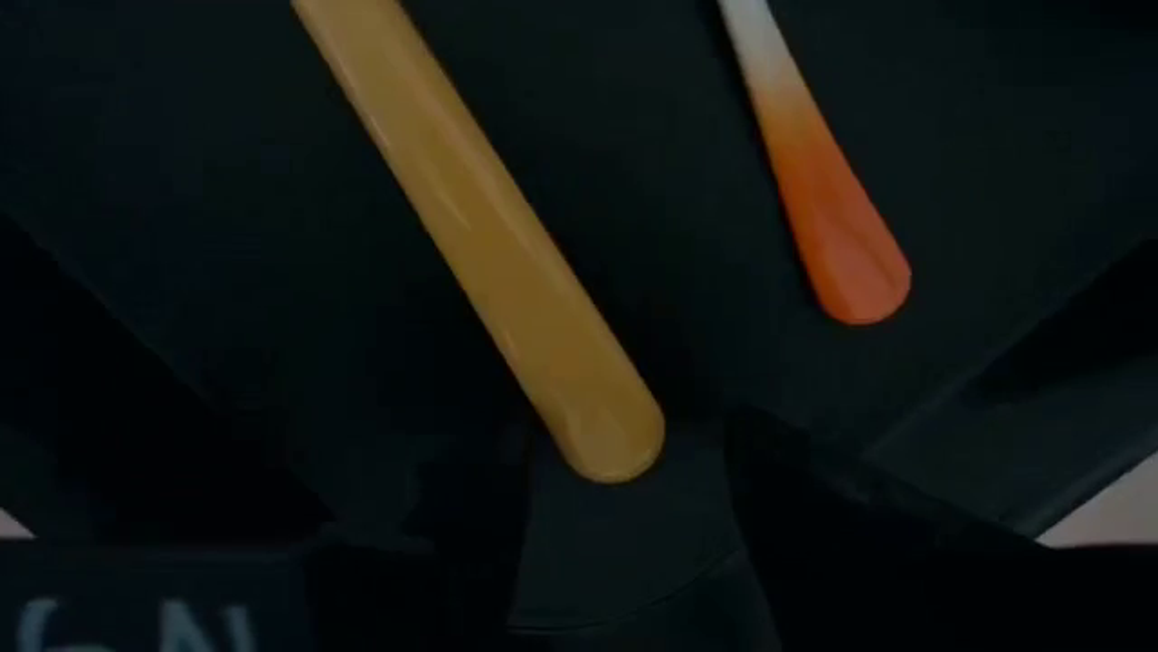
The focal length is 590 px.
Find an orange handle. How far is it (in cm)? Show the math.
Location: (581, 381)
Opposite edges: (442, 252), (525, 201)
Apparent size = √((525 - 442)² + (252 - 201)²) = 97 px
True size ≈ 1.5 cm
Distance = focal length · true size / apparent size = 590 · 1.5 / 97 = 9.1 cm
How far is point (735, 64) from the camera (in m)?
0.10
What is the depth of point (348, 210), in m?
0.10
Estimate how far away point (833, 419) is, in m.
0.12
